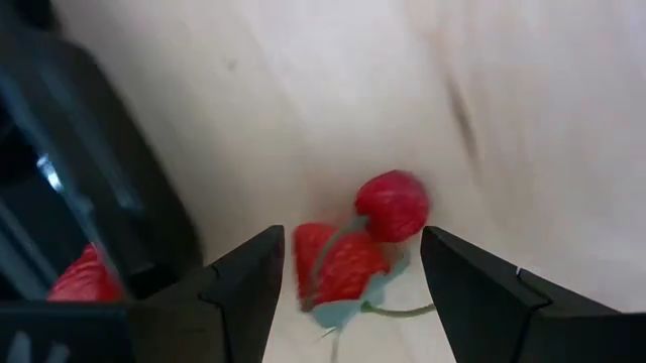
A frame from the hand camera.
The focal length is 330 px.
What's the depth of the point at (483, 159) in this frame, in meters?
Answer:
The point at (483, 159) sits about 0.099 meters away.
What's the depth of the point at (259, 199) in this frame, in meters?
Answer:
The point at (259, 199) sits about 0.124 meters away.
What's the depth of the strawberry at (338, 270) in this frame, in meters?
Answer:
The strawberry at (338, 270) sits about 0.093 meters away.
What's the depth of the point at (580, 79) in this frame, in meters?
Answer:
The point at (580, 79) sits about 0.088 meters away.
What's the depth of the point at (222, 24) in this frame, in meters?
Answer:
The point at (222, 24) sits about 0.112 meters away.
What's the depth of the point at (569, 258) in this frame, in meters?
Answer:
The point at (569, 258) sits about 0.099 meters away.
